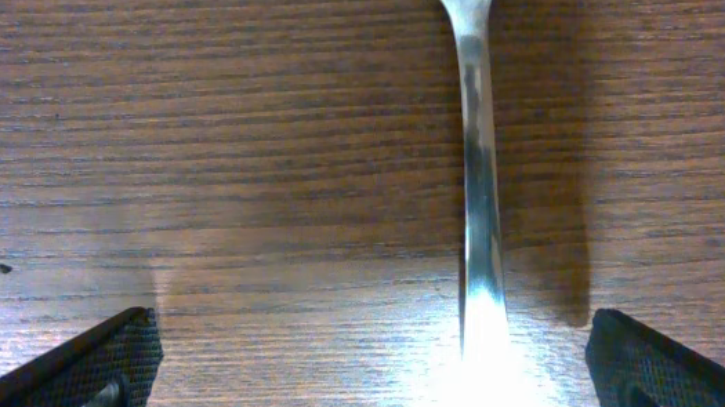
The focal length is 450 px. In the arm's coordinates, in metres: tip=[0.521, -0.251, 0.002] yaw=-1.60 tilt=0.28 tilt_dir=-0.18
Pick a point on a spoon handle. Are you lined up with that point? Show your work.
Spoon handle: at (485, 320)
Going straight down, the gripper lands at: (367, 317)
Offset right in the picture ≈ 0.027 m
Offset up in the picture ≈ 0.000 m
Picture right, in the arm's axes = (cos(yaw), sin(yaw)) = (cos(-1.60), sin(-1.60)) = (-0.029, -1.000)
Picture up, in the arm's axes = (-sin(yaw), cos(yaw)) = (1.000, -0.029)
Move = offset right * picture right + offset up * picture up = 0.027 * (-0.029, -1.000) + 0.000 * (1.000, -0.029) = (-0.001, -0.027) m
New position = tip + move = (0.521, -0.251) + (-0.001, -0.027) = (0.520, -0.278) m
Distance to move = sqrt((-0.001)^2 + (-0.027)^2) = 0.027 m
Lined up (within 0.02 m)? 0.027 >= 0.02, so no
